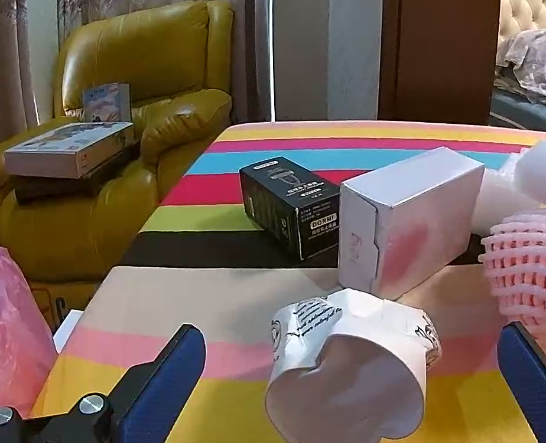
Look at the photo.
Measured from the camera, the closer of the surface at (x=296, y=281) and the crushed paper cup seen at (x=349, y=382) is the crushed paper cup seen at (x=349, y=382).
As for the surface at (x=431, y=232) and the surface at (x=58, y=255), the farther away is the surface at (x=58, y=255).
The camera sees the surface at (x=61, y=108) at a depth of 1.402 m.
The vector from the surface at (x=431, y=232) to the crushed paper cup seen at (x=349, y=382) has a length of 0.110 m.
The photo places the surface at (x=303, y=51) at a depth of 1.416 m.
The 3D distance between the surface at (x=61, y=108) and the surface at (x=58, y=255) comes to 0.869 m.
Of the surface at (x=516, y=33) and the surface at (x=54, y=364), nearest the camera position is the surface at (x=54, y=364).
